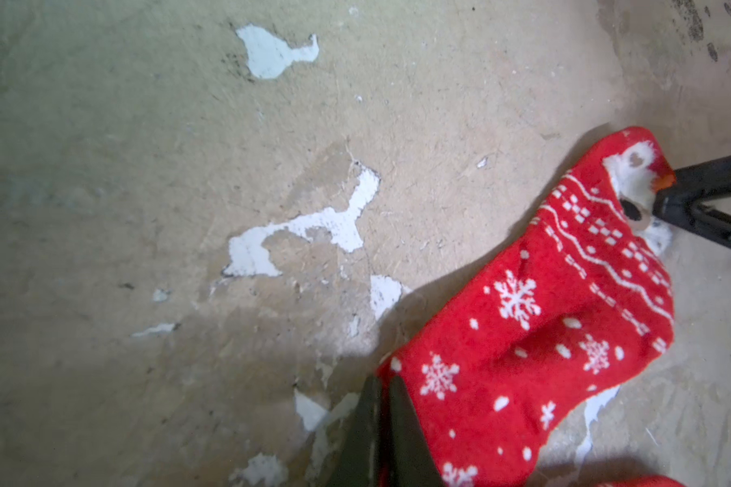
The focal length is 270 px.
(1) How far does the sock at [556, 325] sit from the gripper fingertips? Give it in mm. Roughly is fine.
Solution: 76
